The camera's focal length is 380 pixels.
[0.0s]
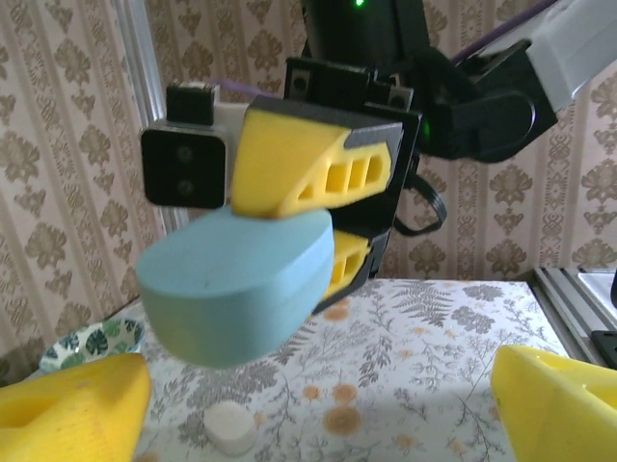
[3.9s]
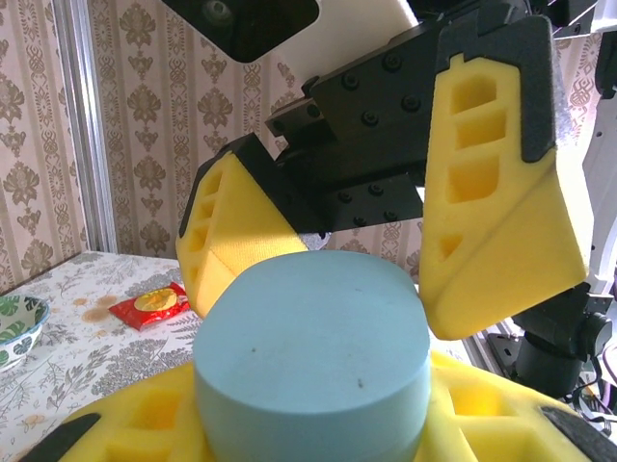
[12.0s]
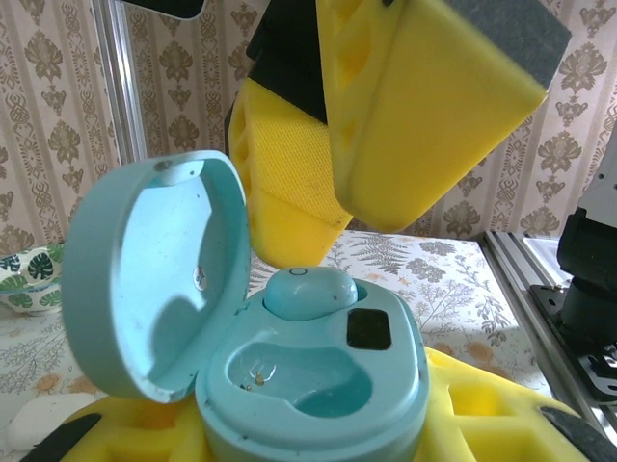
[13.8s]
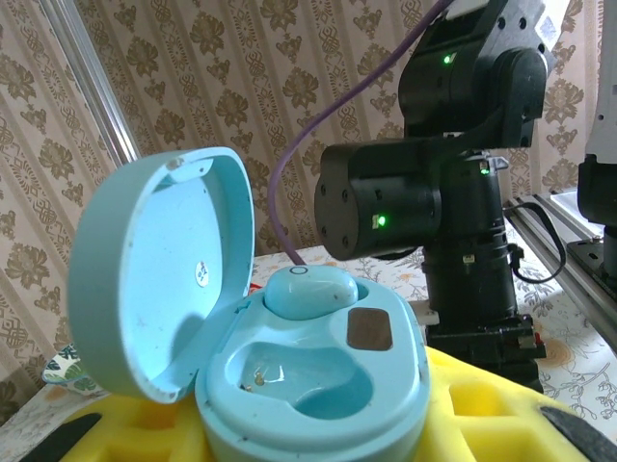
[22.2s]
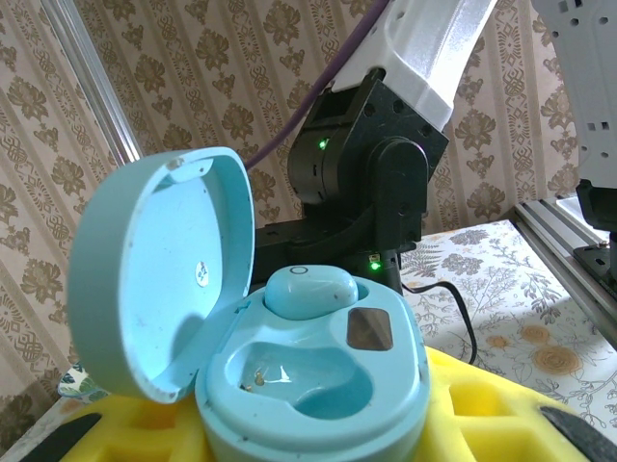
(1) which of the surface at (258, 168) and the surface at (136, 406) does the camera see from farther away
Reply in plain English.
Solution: The surface at (258, 168).
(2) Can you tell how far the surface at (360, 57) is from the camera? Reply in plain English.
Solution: The depth is 212 millimeters.
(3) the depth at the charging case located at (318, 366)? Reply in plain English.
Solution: Approximately 67 millimeters.
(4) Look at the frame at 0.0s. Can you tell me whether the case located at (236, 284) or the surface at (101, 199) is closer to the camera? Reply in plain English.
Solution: Closer: the case located at (236, 284)
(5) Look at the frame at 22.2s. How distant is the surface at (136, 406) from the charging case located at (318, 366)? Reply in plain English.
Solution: Best guess: 32 millimeters.
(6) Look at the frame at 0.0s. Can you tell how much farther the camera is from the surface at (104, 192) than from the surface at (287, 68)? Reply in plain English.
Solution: The gap is 503 millimeters.
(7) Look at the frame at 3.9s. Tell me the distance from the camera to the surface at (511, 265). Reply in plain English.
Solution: The depth is 72 millimeters.
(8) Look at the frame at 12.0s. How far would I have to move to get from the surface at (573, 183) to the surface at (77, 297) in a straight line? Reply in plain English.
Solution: Estimated: 792 millimeters.
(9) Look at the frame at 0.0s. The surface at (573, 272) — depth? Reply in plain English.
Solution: Roughly 644 millimeters from the viewpoint.
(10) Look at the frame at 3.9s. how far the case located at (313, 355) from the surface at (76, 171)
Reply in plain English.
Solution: I'd say 837 millimeters.
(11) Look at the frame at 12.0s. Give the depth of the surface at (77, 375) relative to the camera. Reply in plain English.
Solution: I'd say 364 millimeters.
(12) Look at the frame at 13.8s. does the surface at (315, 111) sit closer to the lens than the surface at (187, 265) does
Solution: no
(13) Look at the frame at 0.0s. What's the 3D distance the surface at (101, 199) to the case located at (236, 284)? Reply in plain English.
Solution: I'd say 697 millimeters.
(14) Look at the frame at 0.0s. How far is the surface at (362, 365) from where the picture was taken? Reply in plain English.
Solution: 476 millimeters or so.
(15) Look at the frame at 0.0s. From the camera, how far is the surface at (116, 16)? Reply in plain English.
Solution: About 704 millimeters.
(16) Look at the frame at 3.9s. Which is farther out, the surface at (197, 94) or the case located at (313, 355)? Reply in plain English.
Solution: the surface at (197, 94)
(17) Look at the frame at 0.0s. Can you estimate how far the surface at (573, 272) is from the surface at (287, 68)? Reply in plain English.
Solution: About 677 millimeters.
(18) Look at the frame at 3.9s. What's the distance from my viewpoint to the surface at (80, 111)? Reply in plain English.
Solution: I'd say 704 millimeters.
